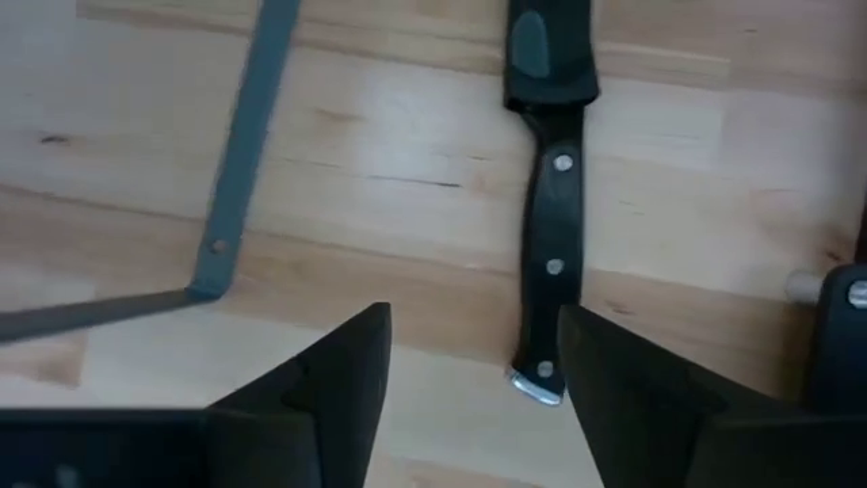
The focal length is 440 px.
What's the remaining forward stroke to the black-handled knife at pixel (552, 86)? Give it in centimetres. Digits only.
7.3
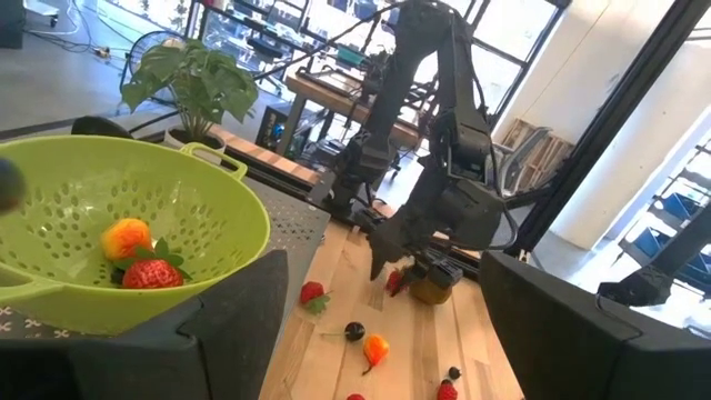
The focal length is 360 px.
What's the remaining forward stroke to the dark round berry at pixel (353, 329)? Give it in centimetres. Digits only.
28.1
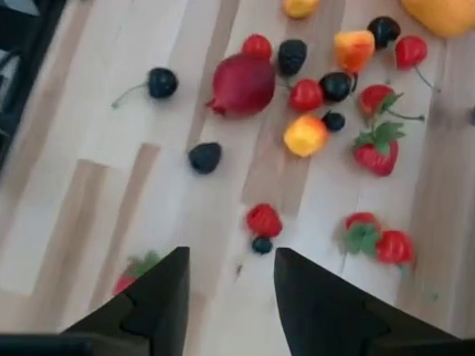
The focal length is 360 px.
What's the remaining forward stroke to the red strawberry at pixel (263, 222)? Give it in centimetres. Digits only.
14.2
